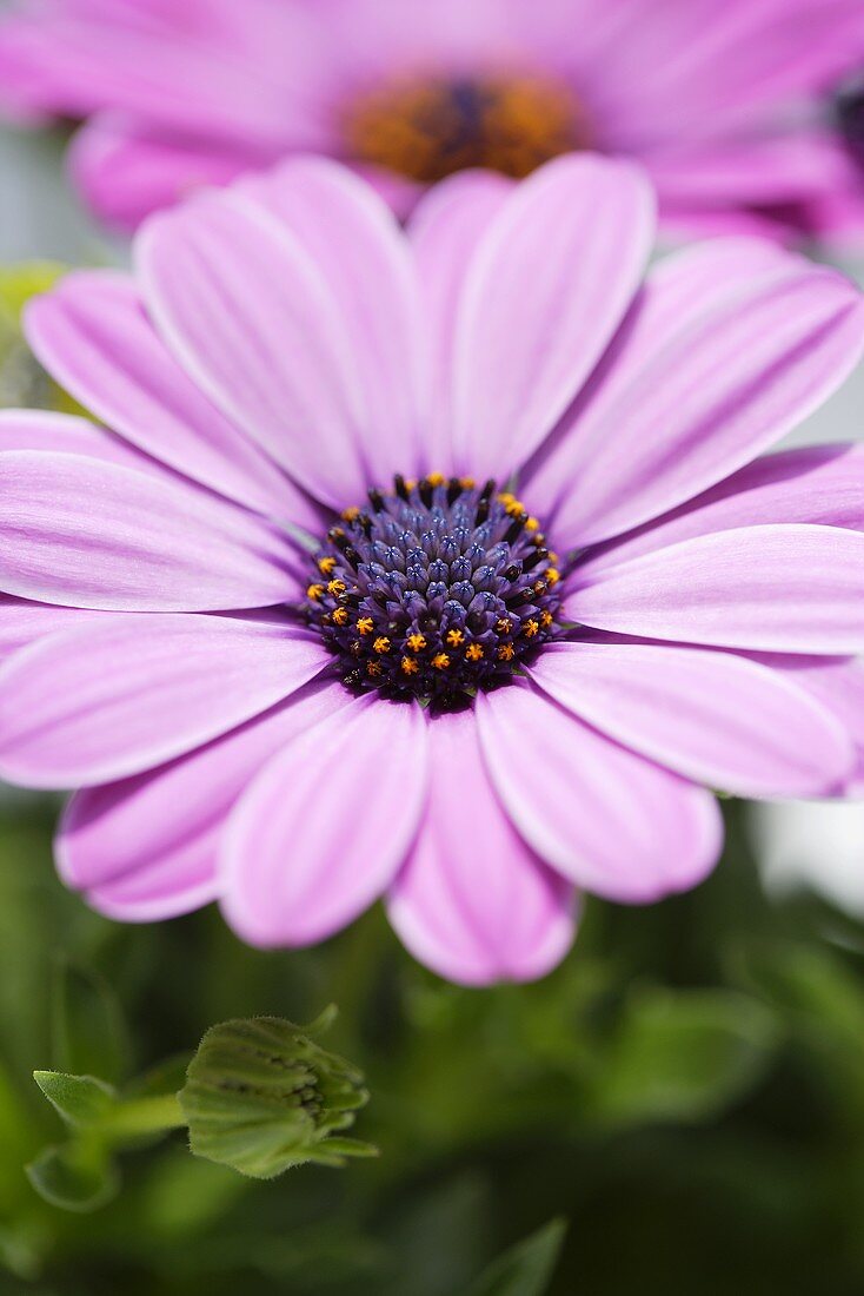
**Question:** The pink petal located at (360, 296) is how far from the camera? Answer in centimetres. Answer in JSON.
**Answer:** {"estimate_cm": 13.7}

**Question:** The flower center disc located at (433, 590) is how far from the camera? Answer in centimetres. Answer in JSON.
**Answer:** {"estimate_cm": 13.6}

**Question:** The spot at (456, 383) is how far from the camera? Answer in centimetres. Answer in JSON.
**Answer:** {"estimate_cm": 14.1}

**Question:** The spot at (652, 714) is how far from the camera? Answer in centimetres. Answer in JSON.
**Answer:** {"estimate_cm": 11.5}

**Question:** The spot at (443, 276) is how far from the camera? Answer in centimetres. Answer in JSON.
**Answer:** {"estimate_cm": 14.2}

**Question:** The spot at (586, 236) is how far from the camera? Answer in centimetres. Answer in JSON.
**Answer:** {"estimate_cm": 13.8}

